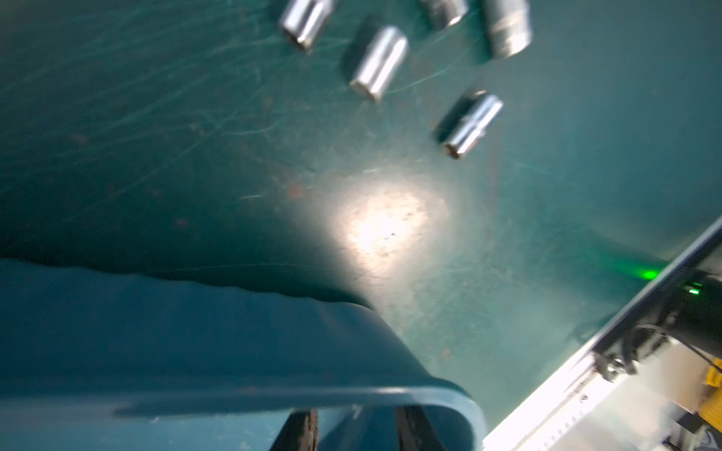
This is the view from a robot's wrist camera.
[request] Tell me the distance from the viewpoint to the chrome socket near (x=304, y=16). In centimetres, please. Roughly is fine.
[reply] 8
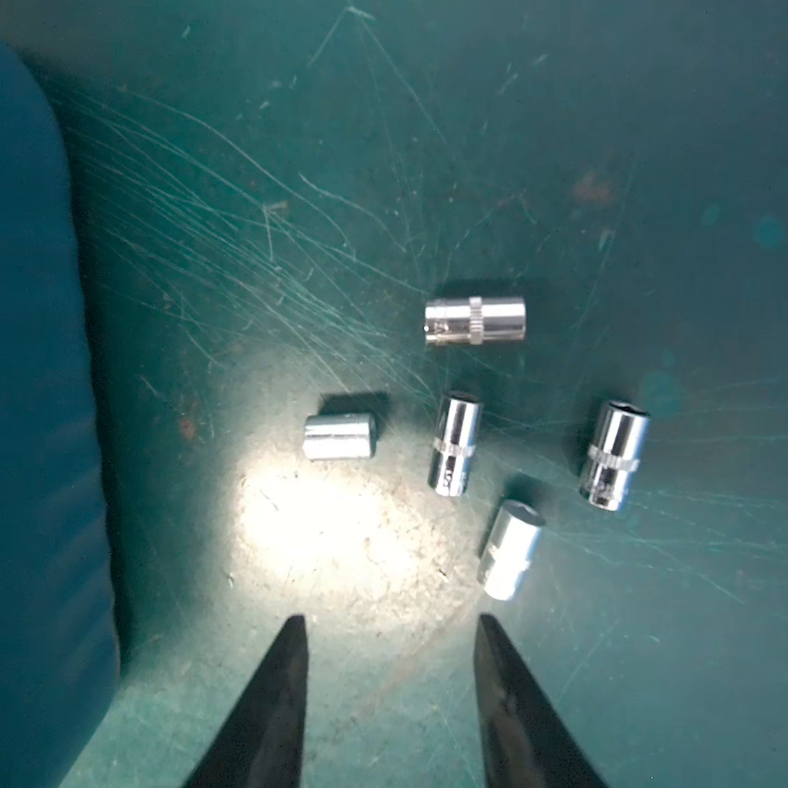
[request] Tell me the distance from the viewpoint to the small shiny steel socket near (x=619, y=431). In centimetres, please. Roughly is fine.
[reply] 12
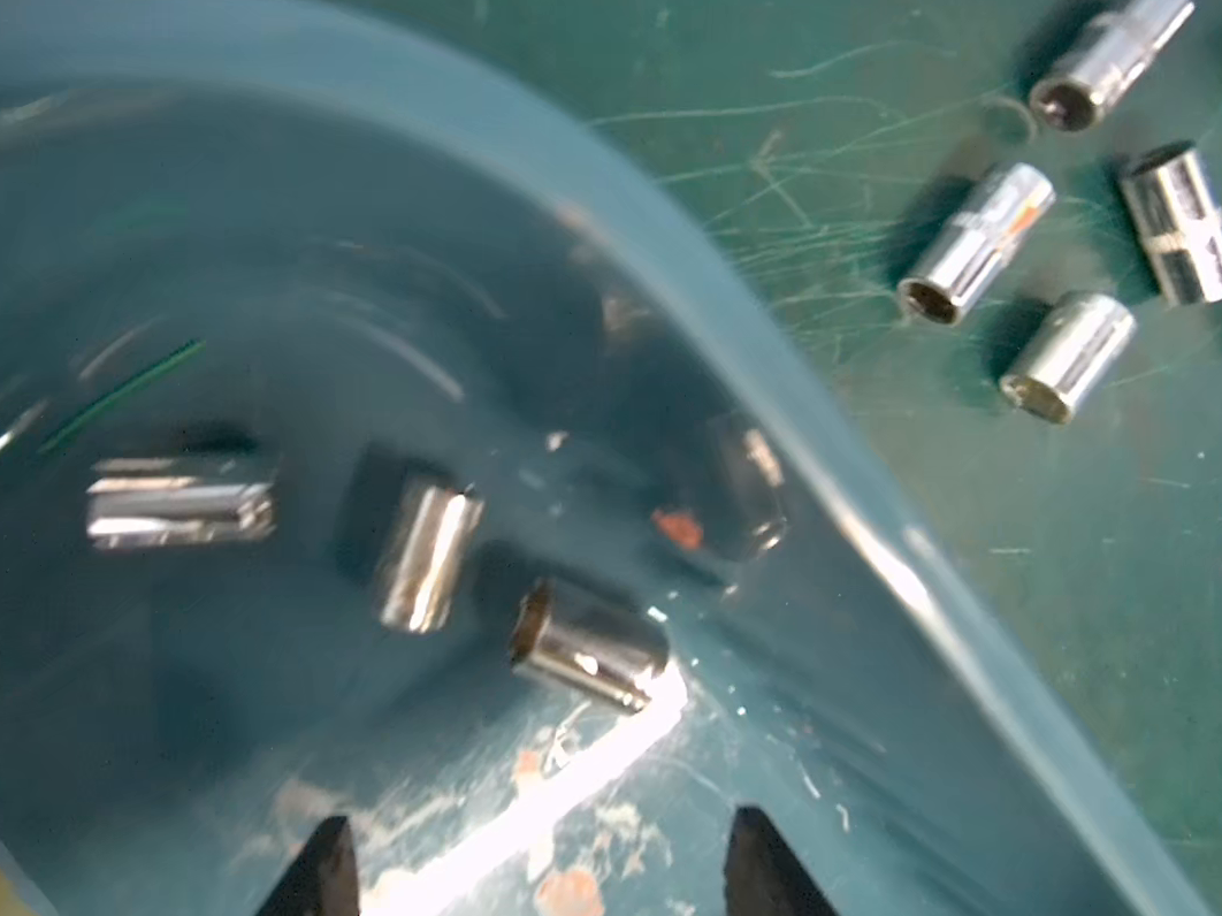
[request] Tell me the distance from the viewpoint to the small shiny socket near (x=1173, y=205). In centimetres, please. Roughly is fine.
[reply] 14
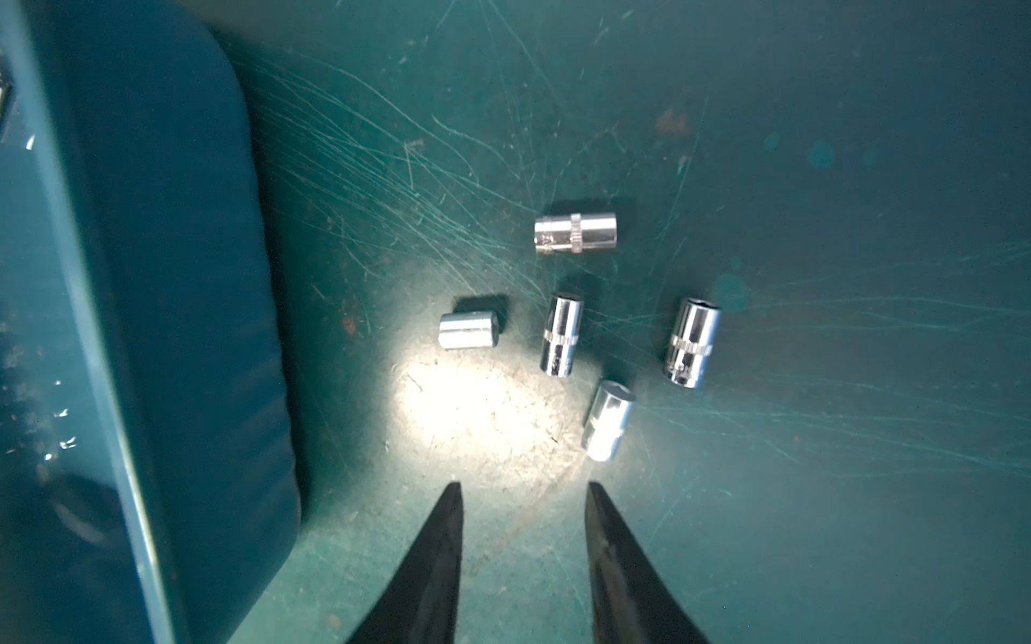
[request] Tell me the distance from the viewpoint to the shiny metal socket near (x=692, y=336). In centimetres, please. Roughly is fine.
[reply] 12
